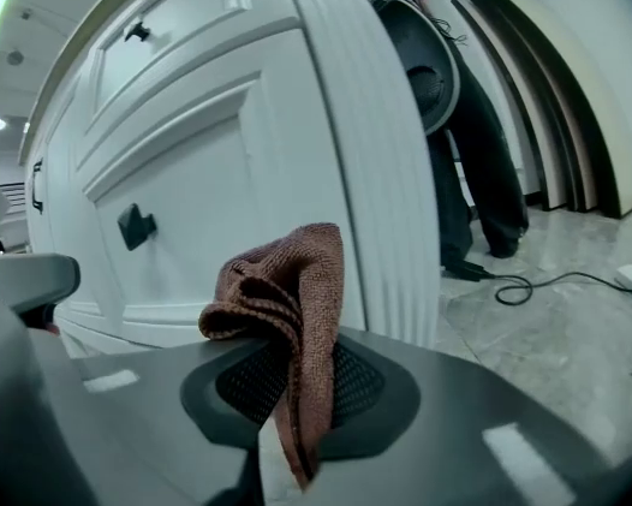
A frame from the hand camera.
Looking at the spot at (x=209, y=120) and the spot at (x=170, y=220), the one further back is the spot at (x=170, y=220).
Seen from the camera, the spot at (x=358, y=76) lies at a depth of 0.072 m.
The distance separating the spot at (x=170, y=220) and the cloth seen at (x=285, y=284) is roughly 0.102 m.
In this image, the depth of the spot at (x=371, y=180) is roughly 0.088 m.
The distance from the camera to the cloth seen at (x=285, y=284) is 0.088 m.
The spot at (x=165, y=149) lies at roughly 0.094 m from the camera.
